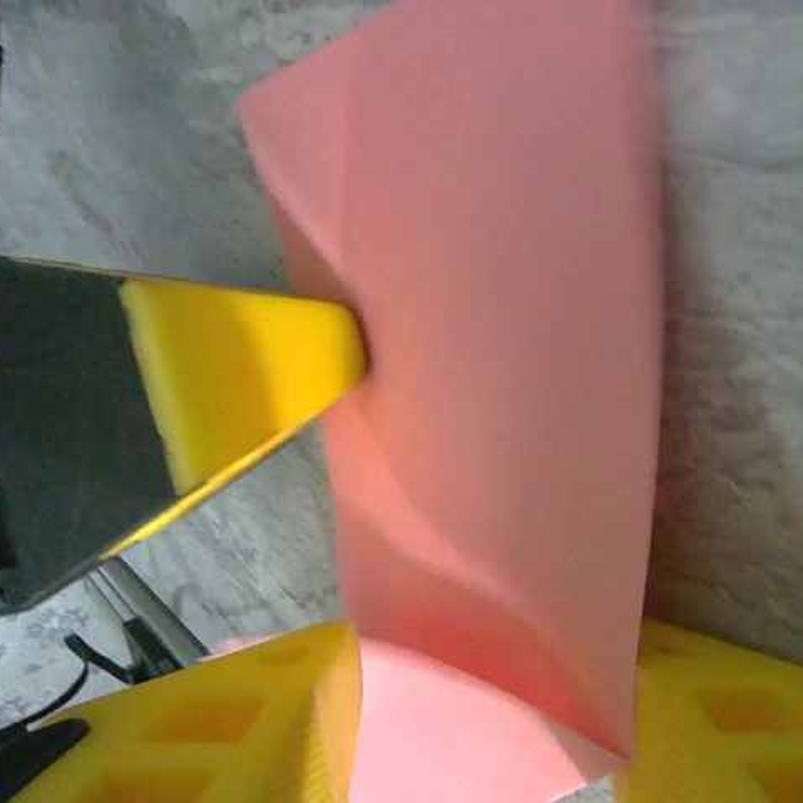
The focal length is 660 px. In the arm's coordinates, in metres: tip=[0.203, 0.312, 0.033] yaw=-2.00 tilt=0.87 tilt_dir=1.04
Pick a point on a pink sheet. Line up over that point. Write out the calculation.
Pink sheet: at (457, 158)
Going straight down, the gripper lands at: (538, 613)
Error right in the image ≈ -0.019 m
Error up in the image ≈ 0.066 m
Image right, in the arm's axes = (cos(yaw), sin(yaw)) = (cos(-2.00), sin(-2.00)) = (-0.416, -0.909)
Image up, in the arm's axes = (-sin(yaw), cos(yaw)) = (0.909, -0.416)
Move = error right × image right + error up × image up = -0.019 × (-0.416, -0.909) + 0.066 × (0.909, -0.416) = (0.068, -0.010) m
Goal = tip + move = (0.203, 0.312) + (0.068, -0.010) = (0.271, 0.302) m
Length of the move = √(0.068² + (-0.010)²) = 0.069 m
Lined up to begin with (within 0.02 m)? 0.069 ≥ 0.02, so no
